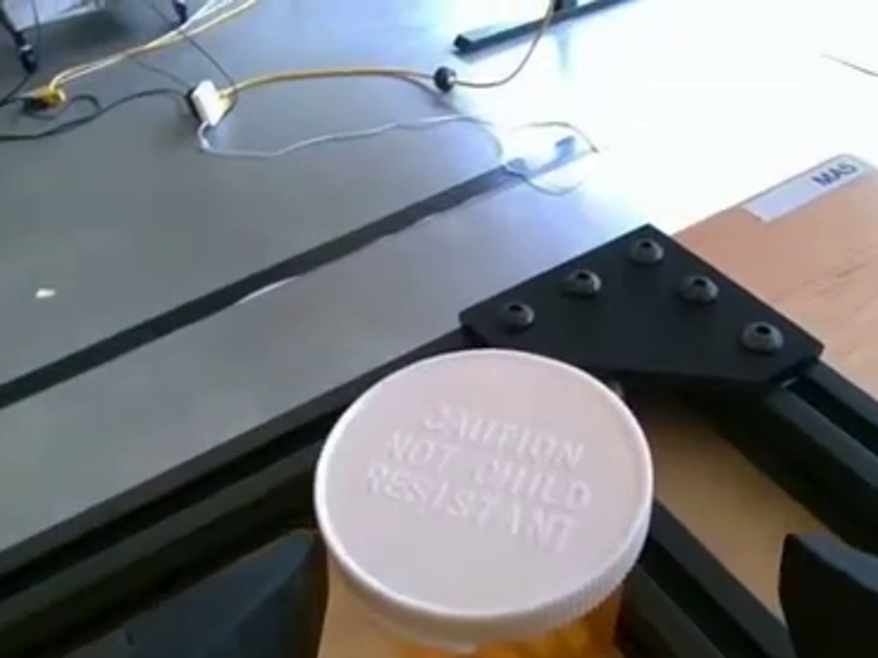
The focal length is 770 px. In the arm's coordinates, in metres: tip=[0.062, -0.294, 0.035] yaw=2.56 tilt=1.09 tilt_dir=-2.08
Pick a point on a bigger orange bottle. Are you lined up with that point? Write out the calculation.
Bigger orange bottle: at (485, 561)
Where the gripper would land if lowered vertically: (564, 555)
Gap right in the image ≈ -0.009 m
Gap up in the image ≈ -0.010 m
Image right, in the arm's axes = (cos(yaw), sin(yaw)) = (cos(2.56), sin(2.56)) = (-0.836, 0.549)
Image up, in the arm's axes = (-sin(yaw), cos(yaw)) = (-0.549, -0.836)
Move = gap right · image right + gap up · image up = -0.009 · (-0.836, 0.549) + (-0.010) · (-0.549, -0.836) = (0.013, 0.003) m
Goal = tip + move = (0.062, -0.294) + (0.013, 0.003) = (0.075, -0.291) m
Distance to move = √(0.013² + 0.003²) = 0.013 m
Lined up (within 0.02 m)? 0.013 < 0.02, so yes
